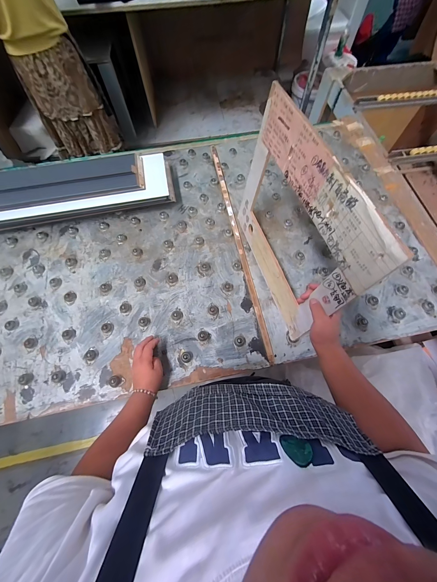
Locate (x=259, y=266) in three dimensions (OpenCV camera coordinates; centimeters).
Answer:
(12.4, -7.4, 71.6)

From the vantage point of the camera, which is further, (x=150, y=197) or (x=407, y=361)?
(x=407, y=361)

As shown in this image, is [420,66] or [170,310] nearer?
[170,310]

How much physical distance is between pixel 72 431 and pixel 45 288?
37.99 inches

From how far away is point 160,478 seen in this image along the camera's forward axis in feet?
0.75

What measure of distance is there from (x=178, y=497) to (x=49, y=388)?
1.834ft

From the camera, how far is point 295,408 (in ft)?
1.01

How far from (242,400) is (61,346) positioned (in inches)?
22.11

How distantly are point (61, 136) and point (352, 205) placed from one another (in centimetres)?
181.4

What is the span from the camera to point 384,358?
91.5 centimetres

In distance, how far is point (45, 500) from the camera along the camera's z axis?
29.9 centimetres

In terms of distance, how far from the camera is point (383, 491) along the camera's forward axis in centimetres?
21.8

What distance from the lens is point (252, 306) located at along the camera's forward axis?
0.68 meters

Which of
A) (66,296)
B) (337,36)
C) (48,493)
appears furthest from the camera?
(337,36)

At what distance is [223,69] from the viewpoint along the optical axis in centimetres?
217.3

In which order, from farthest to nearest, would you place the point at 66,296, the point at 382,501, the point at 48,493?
the point at 66,296, the point at 48,493, the point at 382,501

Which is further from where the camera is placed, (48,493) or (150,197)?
(150,197)

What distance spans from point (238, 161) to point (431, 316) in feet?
2.63

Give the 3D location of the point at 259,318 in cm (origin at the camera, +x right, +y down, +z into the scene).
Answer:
(11.5, 7.6, 67.1)

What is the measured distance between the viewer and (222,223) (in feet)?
2.60

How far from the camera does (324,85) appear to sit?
47.50 inches

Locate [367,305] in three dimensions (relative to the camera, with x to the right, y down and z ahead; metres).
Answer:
(0.423, 0.041, 0.681)

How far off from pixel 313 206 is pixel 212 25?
245.1 cm
